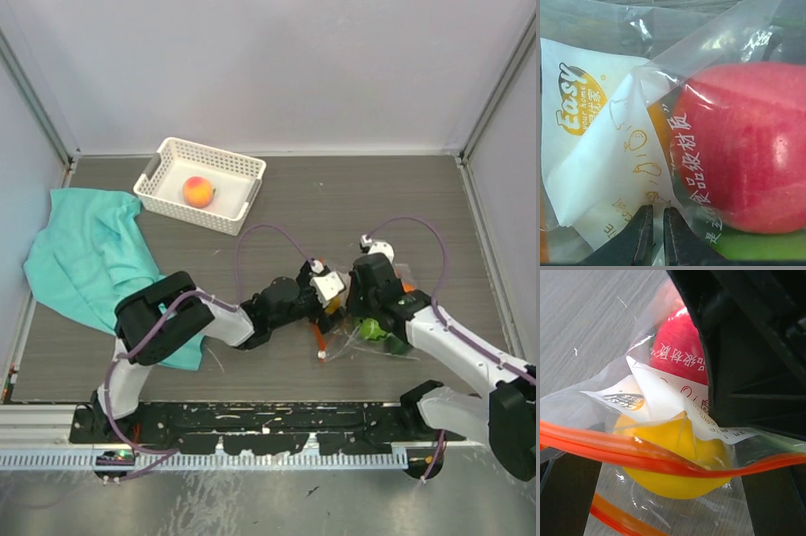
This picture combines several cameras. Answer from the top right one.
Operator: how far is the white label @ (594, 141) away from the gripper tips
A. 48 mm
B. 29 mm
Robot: A
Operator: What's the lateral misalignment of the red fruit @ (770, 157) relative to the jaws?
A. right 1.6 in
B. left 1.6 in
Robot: A
